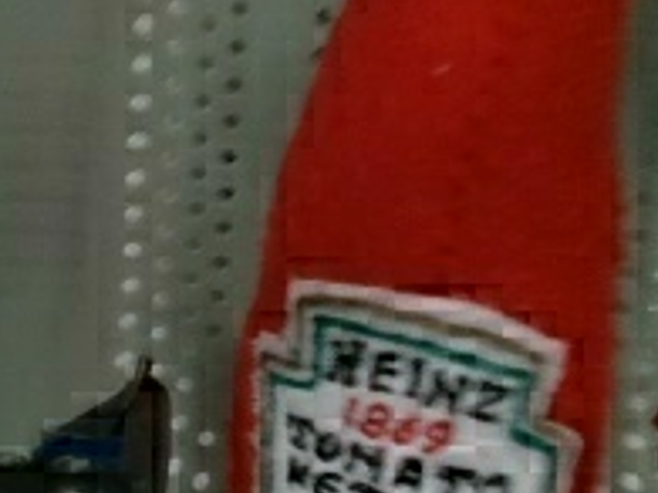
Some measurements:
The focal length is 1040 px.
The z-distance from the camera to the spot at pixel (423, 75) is 16.9cm.
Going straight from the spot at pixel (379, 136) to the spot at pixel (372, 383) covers 4.1cm.
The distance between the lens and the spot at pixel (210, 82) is 19.5cm.
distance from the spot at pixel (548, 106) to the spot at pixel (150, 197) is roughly 7.5cm
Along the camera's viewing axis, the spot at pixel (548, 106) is 17.0cm out.
